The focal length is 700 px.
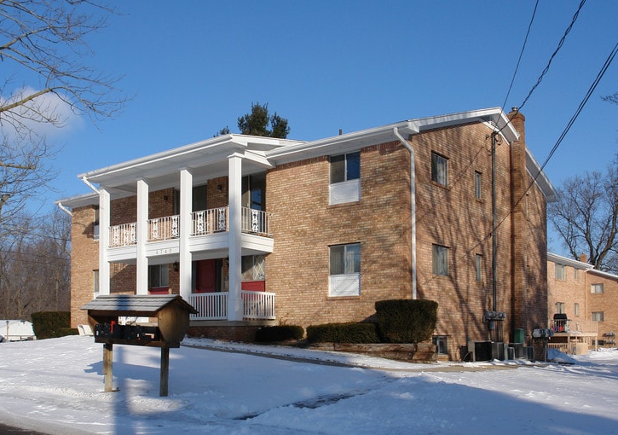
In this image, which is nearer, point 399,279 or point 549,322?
point 399,279

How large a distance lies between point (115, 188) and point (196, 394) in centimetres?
1808

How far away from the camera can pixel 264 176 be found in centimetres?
2482

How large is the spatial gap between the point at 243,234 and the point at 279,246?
1554 mm

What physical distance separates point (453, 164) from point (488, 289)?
191 inches

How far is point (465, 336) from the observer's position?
75.7 ft

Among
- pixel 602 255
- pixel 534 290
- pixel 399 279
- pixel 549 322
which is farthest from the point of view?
pixel 602 255

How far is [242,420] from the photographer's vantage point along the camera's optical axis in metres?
9.61

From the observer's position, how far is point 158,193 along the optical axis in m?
28.3

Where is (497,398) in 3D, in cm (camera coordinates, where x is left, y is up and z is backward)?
(-277, -267, -1021)

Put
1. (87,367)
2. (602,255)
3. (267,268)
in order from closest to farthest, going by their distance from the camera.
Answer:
(87,367) → (267,268) → (602,255)

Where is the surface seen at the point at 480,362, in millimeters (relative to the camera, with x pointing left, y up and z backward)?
(-5127, -4350, -20788)

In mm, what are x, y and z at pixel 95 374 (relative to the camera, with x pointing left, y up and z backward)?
(4191, -3081, -13548)

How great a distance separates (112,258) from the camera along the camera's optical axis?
2665cm

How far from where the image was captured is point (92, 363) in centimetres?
1495

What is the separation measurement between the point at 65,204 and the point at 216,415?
2505 centimetres

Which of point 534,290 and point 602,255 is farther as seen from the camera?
point 602,255

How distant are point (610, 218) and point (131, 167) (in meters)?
45.1

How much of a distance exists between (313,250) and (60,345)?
27.1ft

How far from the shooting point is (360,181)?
21.7m

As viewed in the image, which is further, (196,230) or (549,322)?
(549,322)

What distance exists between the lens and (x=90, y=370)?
14115 millimetres

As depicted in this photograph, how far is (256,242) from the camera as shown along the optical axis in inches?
910
